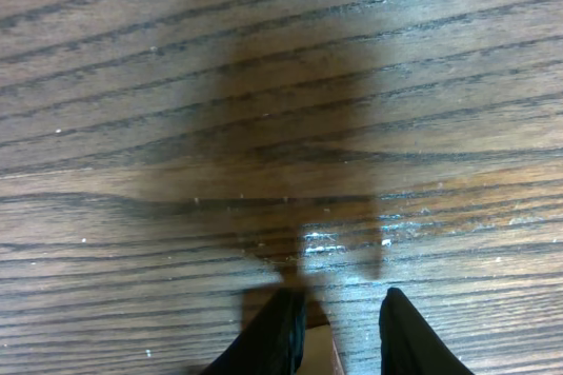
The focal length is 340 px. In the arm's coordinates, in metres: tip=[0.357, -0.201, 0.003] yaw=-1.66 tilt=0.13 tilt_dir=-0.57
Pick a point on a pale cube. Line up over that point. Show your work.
Pale cube: pixel (318, 352)
Spot straight below the gripper: (326, 285)
Gap right in the picture ≈ -0.002 m
Gap up in the picture ≈ -0.018 m
Picture right, in the arm's axes = (cos(yaw), sin(yaw)) = (cos(-1.66), sin(-1.66)) = (-0.089, -0.996)
Picture up, in the arm's axes = (-sin(yaw), cos(yaw)) = (0.996, -0.089)
Move = gap right · picture right + gap up · picture up = -0.002 · (-0.089, -0.996) + (-0.018) · (0.996, -0.089) = (-0.018, 0.004) m
Target = tip + move = (0.357, -0.201) + (-0.018, 0.004) = (0.339, -0.197) m
Distance to move = √((-0.018)² + 0.004²) = 0.018 m
Lined up to begin with (within 0.02 m)? 0.018 < 0.02, so yes
